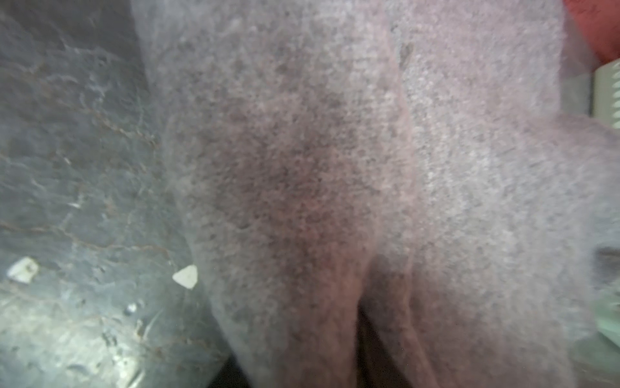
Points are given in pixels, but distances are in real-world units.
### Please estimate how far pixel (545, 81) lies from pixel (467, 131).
7.6 centimeters

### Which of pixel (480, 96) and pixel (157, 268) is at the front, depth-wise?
Pixel (157, 268)

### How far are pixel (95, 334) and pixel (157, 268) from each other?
2.6 centimeters

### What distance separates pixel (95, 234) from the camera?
8.0 centimeters

